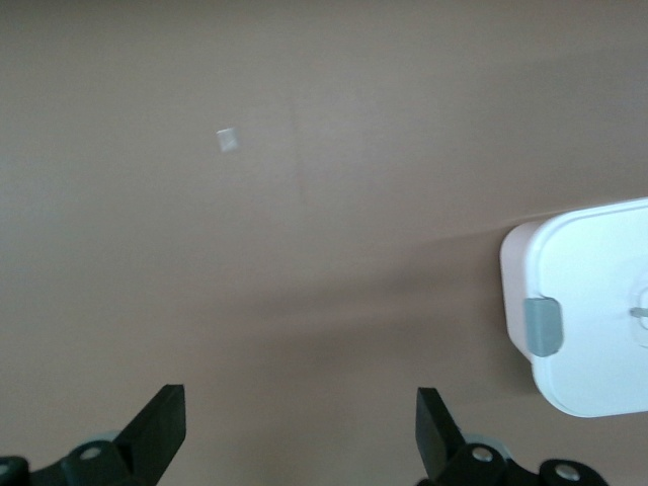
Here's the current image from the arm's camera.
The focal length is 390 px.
distance from the point at x=351, y=170 to the box near x=587, y=315 is roughly 13.1 in
distance from the point at x=25, y=218 to the point at x=85, y=351 is roughly 8.5 in
distance from the point at x=257, y=122 to the point at x=249, y=450 is roughly 19.5 in
distance from the point at x=61, y=282 to the point at x=530, y=24 is roughly 29.7 in
Along the camera's viewing axis, the box near x=587, y=315 is 16.6 in out.
